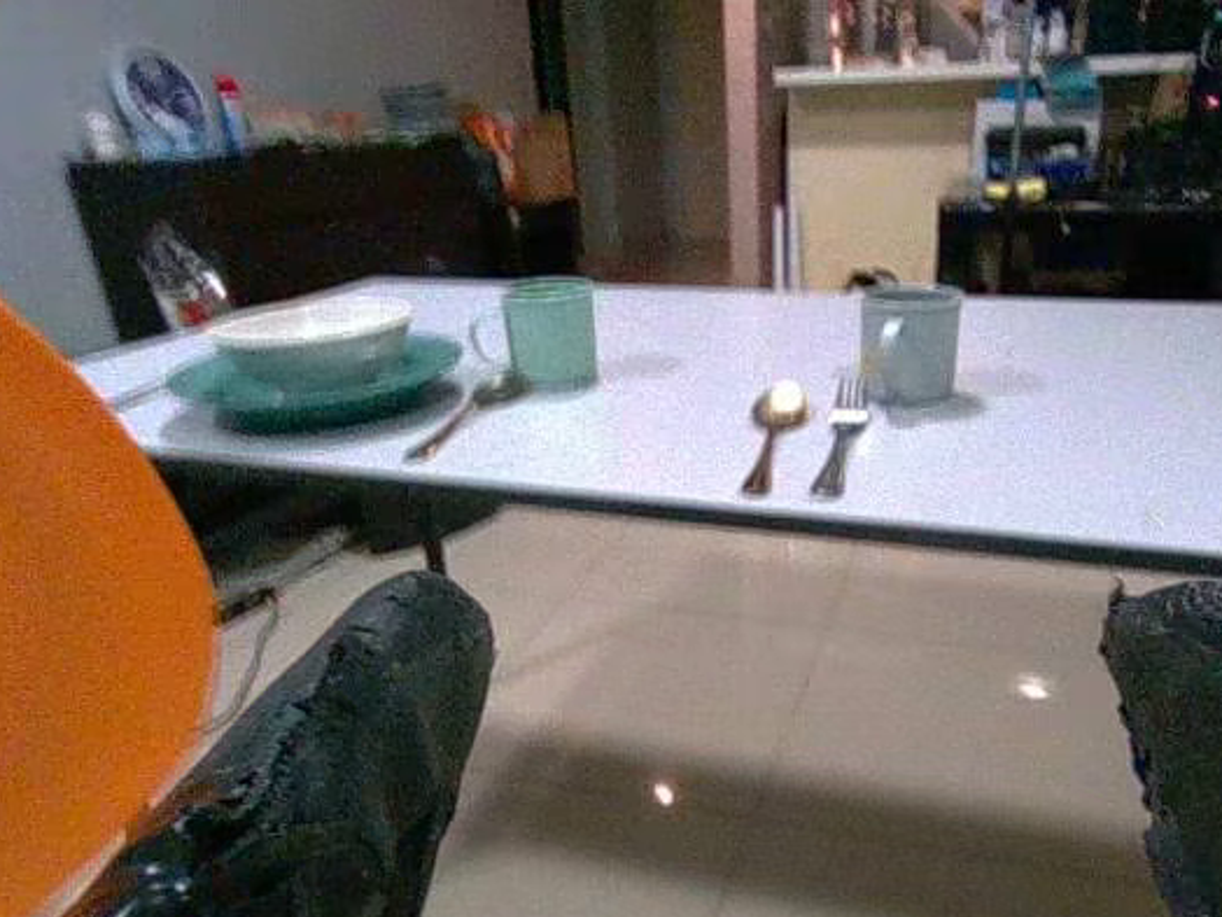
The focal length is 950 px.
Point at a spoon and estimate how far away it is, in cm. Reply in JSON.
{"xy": [780, 421], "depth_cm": 68.2}
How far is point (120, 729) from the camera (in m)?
0.28
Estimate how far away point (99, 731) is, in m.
0.28
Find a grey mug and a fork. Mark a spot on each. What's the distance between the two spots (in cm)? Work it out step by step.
Grey mug: pixel (915, 344), depth ~ 70.2 cm
Fork: pixel (840, 430), depth ~ 67.1 cm
Offset across the image ~ 9.0 cm
Depth offset = 70.2 - 67.1 = 3.1 cm
Total distance = sqrt(offset across the image**2 + depth offset**2) = sqrt(9.0**2 + 3.1**2) = 9.5 cm
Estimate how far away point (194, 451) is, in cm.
69.3
